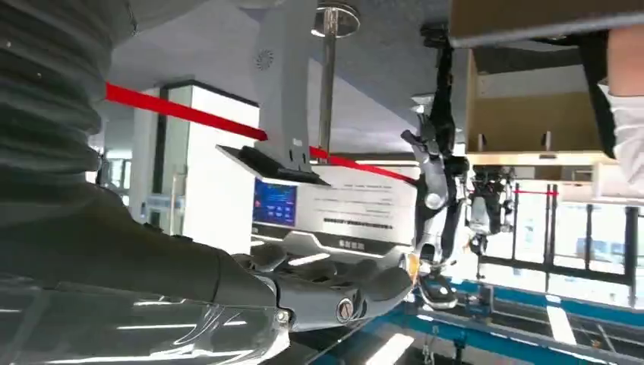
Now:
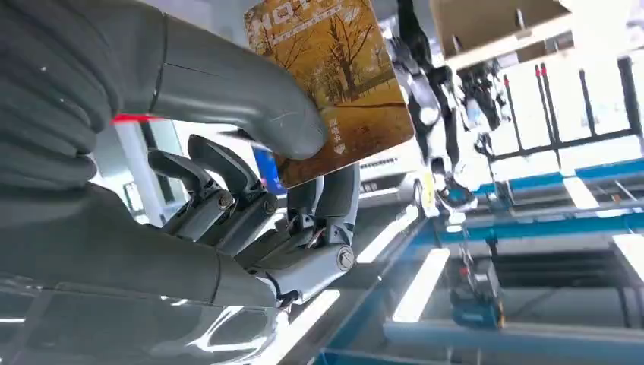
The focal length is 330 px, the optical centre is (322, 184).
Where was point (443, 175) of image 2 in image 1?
[430, 263]
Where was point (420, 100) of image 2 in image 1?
[430, 184]
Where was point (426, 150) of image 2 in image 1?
[421, 235]
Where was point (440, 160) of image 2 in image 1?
[432, 247]
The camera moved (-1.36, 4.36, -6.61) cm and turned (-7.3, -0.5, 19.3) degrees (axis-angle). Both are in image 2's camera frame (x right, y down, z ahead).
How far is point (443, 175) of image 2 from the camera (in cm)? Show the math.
Same point in image 1: (430, 263)
Lens distortion: small
Without the rotation = (430, 263) rotated by (7.3, 0.5, -19.3) degrees = (444, 181)
Parallax in y = 181 - 175 = 6 px, too small to triangulate
Depth ~ 180.8 cm
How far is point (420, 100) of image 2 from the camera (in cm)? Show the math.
Same point in image 1: (430, 184)
Lens distortion: small
Without the rotation = (430, 184) rotated by (7.3, 0.5, -19.3) degrees = (422, 105)
Parallax in y = 105 - 100 = 5 px, too small to triangulate
Depth ~ 175.0 cm
